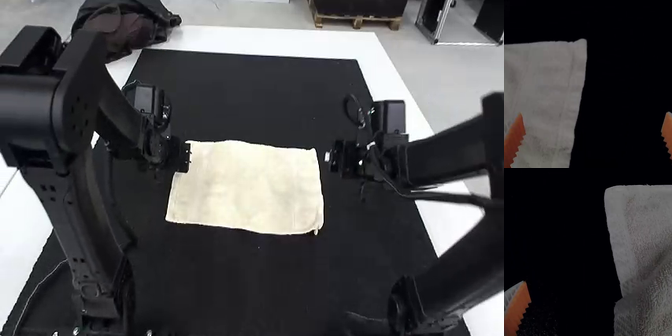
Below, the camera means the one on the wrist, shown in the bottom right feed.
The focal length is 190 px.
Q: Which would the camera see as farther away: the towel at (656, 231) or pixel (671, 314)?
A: towel at (656, 231)
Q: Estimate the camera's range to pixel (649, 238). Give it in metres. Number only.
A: 0.176
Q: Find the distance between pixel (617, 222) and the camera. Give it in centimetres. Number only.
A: 18.2
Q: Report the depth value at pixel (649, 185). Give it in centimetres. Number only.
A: 19.8
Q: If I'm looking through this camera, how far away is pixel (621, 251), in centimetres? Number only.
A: 17.2
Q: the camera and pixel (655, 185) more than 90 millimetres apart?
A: yep
